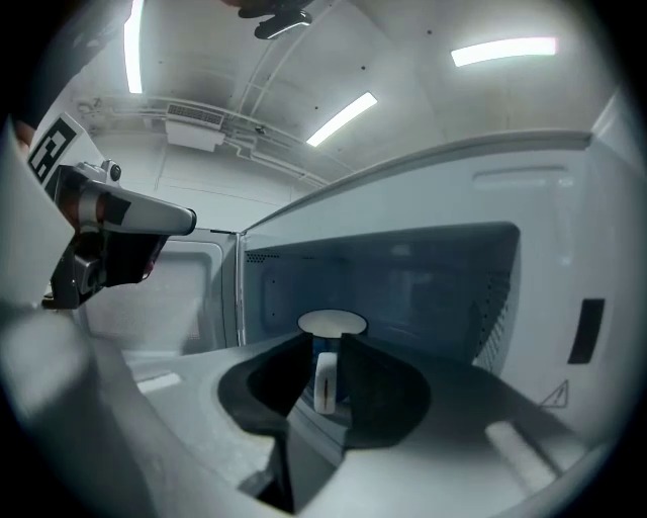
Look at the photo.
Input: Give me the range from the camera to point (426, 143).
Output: 2.77 metres
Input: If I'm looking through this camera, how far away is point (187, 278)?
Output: 0.20 metres
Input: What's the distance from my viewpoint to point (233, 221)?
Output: 2.69 metres
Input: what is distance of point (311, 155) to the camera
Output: 3.35 metres
